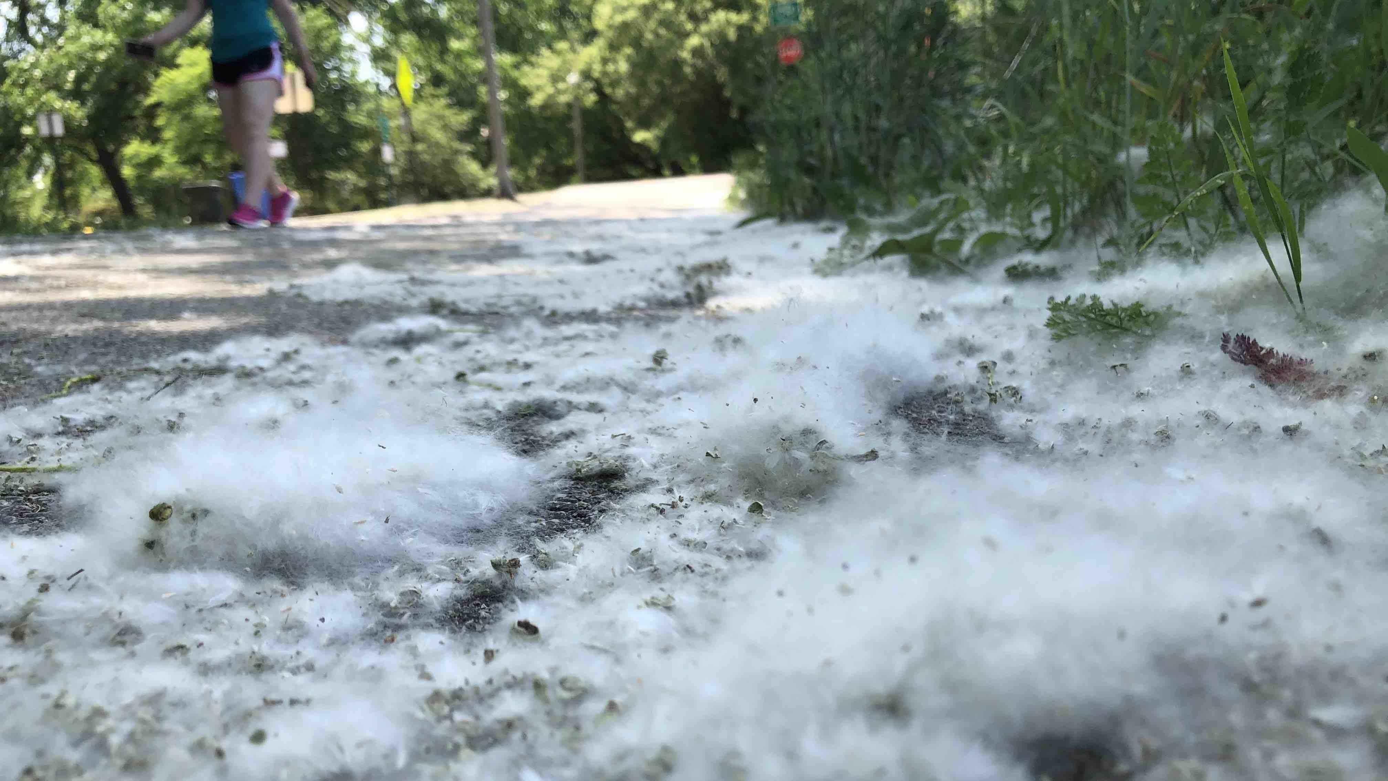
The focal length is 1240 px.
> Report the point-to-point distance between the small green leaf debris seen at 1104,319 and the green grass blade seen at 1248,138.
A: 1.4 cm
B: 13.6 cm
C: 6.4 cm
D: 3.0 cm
B
